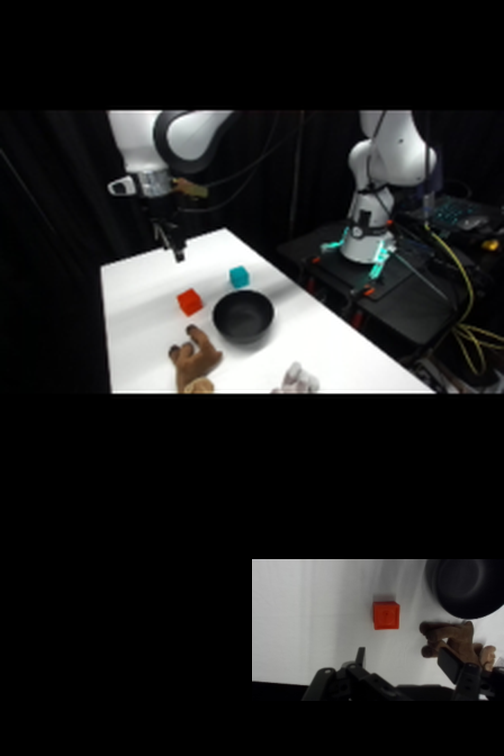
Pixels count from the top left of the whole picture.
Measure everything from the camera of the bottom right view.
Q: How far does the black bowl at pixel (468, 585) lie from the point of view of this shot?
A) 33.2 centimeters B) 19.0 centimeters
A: A) 33.2 centimeters
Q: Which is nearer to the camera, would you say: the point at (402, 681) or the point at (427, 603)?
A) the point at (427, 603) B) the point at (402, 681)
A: A) the point at (427, 603)
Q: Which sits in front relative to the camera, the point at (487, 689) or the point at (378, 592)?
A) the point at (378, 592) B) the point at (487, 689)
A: B) the point at (487, 689)
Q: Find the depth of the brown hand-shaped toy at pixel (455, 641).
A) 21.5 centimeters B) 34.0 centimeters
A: B) 34.0 centimeters
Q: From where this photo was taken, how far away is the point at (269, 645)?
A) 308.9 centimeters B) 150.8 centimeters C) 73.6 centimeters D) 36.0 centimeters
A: D) 36.0 centimeters
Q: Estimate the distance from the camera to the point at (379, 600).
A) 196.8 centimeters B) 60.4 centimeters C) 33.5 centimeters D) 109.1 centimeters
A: C) 33.5 centimeters
